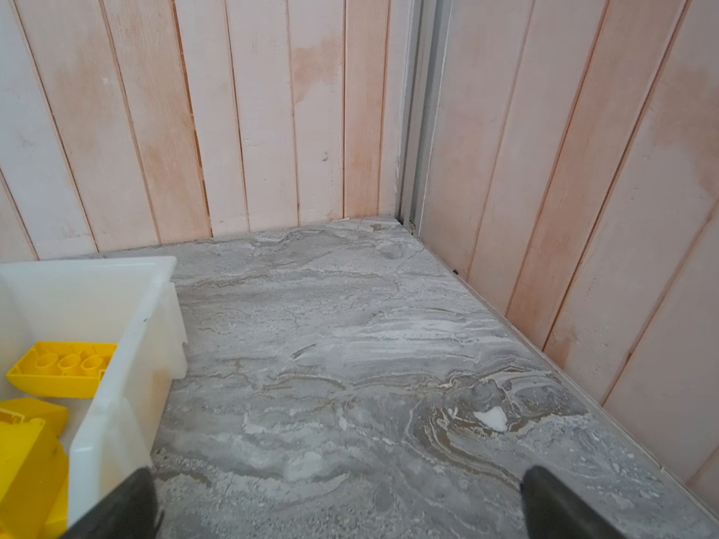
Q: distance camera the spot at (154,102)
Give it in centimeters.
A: 40.2
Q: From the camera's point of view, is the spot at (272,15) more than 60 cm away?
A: no
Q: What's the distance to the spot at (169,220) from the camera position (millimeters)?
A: 458
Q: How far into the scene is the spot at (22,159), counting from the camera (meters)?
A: 0.378
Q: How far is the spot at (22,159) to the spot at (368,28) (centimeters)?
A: 41.2
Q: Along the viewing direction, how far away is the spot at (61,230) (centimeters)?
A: 41.8
